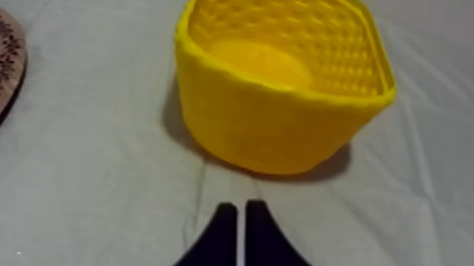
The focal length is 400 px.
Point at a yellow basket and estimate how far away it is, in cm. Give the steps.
Pixel: (280, 105)
Edges: (178, 25), (371, 117)
Size in pixels = √((371 − 178)² + (117 − 25)²) = 214 px
Real size ≈ 15.8 cm
Depth = focal length × real size ÷ size in pixels = 400 × 15.8 ÷ 214 = 29.5 cm
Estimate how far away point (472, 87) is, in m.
0.581
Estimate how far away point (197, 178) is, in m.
0.326
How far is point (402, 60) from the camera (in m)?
0.566
